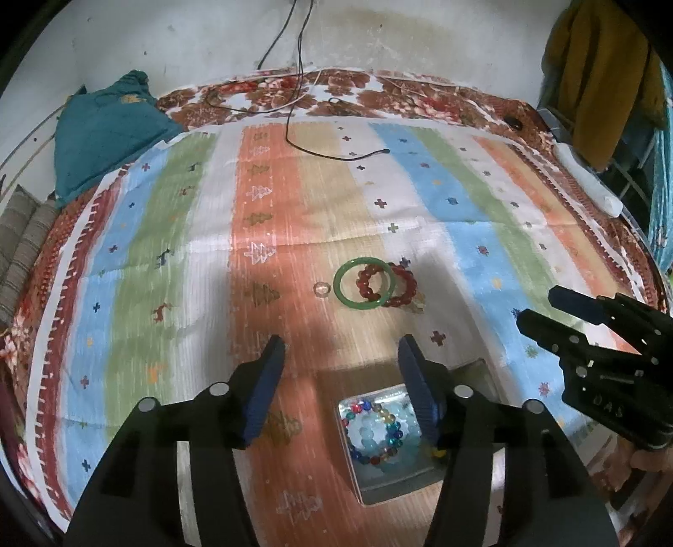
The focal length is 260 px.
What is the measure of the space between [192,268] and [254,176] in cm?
20.6

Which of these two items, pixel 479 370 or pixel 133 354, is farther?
pixel 133 354

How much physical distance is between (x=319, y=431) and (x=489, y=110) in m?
1.160

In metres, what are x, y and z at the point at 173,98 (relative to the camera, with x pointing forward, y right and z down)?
(0.586, -0.575, -0.616)

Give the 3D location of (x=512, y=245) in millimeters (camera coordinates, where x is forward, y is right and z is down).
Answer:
(382, 302, -57)

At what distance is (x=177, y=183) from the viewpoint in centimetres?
39.4

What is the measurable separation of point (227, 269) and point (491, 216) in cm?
45.1

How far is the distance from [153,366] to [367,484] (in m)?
0.255

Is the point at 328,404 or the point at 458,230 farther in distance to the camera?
the point at 458,230

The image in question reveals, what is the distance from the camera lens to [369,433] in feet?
0.705

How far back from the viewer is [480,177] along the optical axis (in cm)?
49.9

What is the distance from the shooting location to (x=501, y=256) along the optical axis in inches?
14.26

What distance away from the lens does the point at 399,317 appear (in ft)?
0.960

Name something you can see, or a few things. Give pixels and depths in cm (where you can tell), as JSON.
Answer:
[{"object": "black cable", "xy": [329, 157]}, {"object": "white wall", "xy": [420, 38]}, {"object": "mustard garment", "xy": [597, 71]}, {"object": "white power strip", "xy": [589, 180]}, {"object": "teal cushion", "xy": [105, 130]}, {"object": "brown floral sheet", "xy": [378, 97], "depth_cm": 67.7}]

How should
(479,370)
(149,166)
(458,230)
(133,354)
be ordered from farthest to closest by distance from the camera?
(149,166)
(458,230)
(133,354)
(479,370)

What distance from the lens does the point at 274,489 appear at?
0.168 meters

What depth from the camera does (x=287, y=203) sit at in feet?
1.247

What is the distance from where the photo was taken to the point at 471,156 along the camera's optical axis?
556mm
